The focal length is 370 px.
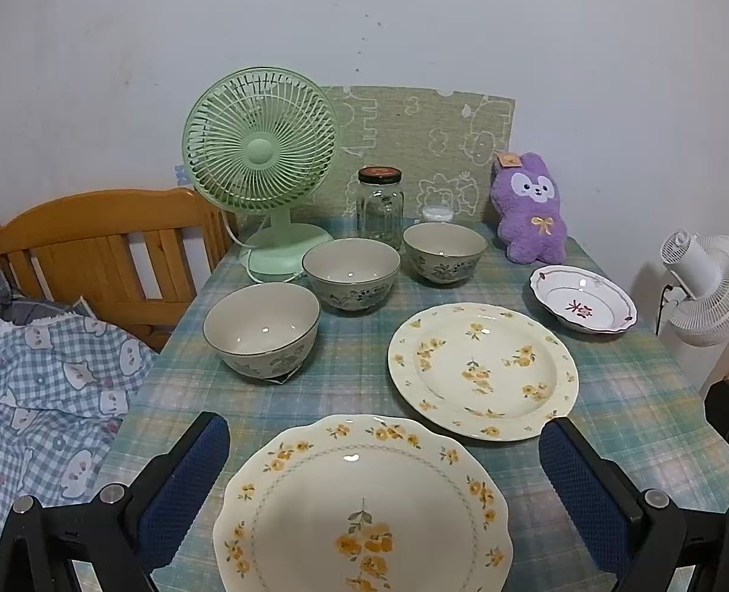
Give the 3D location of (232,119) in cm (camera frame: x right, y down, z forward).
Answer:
(-17.1, -22.6, 41.7)

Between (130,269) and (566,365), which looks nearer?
(566,365)

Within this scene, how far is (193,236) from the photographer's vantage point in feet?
2.518

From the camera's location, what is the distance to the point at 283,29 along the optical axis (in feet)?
1.780

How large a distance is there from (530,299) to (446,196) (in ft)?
0.986

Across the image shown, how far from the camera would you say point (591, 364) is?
0.400 meters

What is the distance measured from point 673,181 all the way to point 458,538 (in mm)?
934

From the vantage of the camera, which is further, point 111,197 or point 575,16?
point 111,197

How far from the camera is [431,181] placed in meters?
0.707

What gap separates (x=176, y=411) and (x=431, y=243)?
437 mm

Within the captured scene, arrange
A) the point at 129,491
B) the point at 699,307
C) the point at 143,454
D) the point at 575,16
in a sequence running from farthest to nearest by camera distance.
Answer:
the point at 699,307
the point at 575,16
the point at 143,454
the point at 129,491

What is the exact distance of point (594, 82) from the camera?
55.8cm

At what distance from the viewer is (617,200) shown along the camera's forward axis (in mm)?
694

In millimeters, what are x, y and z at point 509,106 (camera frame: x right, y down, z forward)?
(276, -371, 612)

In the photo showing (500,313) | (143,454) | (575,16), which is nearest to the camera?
(143,454)

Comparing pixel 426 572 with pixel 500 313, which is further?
pixel 500 313

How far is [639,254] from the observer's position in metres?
0.763

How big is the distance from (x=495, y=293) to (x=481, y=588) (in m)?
0.426

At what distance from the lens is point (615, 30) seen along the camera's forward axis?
0.482 metres

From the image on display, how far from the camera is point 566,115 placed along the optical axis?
607 mm

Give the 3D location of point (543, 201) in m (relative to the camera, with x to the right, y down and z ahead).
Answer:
(0.320, -0.173, 0.598)

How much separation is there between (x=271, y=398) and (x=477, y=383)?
8.66 inches

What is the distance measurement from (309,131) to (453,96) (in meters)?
0.329
